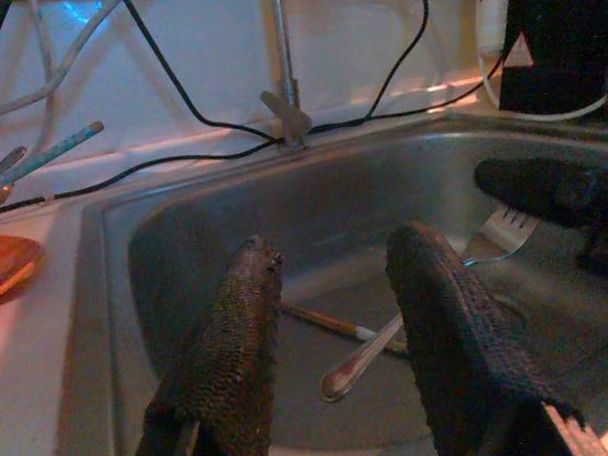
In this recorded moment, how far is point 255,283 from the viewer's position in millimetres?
76

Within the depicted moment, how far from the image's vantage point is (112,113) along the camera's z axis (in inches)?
17.45

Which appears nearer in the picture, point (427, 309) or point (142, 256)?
point (427, 309)

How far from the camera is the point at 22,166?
0.25 meters

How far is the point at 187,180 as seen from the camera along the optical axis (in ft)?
1.45

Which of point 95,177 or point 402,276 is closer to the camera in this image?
point 402,276

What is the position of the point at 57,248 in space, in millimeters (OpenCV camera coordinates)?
(-213, 15, 327)

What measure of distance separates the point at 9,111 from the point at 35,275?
0.18 meters

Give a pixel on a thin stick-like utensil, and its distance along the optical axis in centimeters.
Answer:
(332, 323), 46.3 centimeters

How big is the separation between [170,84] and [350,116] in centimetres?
26.3

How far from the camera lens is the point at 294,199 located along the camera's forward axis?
0.48 meters

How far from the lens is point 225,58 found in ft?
1.55

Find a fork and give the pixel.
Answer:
(383, 336)

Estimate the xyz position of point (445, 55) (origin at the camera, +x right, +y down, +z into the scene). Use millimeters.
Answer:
(233, -295, 642)

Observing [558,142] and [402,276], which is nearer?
[402,276]

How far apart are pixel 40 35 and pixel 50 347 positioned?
0.34m

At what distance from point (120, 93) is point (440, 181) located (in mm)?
421

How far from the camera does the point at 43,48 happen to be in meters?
0.39

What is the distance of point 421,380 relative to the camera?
0.251 ft
